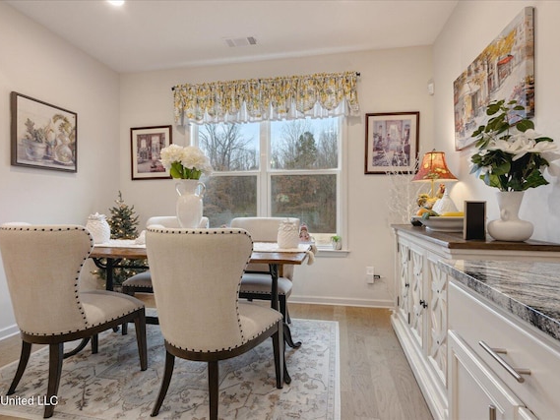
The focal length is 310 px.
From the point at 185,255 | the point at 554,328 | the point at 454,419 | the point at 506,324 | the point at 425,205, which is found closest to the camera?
the point at 554,328

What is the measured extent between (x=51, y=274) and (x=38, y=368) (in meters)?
1.01

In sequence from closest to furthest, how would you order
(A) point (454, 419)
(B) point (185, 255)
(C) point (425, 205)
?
(A) point (454, 419), (B) point (185, 255), (C) point (425, 205)

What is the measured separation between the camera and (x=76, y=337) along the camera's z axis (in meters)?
1.71

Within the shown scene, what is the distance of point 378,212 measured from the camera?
11.1 ft

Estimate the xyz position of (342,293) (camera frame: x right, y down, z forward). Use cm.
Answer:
(71, 94, 345)

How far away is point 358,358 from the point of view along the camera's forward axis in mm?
2218

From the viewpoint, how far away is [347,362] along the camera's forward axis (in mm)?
2165

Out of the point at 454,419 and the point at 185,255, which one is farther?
the point at 185,255

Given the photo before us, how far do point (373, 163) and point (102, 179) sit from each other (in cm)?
319

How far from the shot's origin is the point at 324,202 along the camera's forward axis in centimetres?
358

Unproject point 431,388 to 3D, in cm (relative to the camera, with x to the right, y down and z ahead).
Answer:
(82, 96, 165)

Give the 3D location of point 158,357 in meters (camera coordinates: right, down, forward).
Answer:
(-0.88, 1.08, 2.27)

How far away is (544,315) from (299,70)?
3.52 metres

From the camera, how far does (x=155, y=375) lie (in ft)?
6.66

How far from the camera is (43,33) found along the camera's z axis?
3007 millimetres

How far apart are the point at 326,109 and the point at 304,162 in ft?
2.09

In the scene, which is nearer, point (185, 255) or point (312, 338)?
point (185, 255)

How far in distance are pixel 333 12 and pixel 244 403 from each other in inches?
120

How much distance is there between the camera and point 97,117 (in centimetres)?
368

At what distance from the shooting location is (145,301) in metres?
3.66

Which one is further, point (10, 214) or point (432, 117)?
point (432, 117)

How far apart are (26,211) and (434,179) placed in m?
3.58
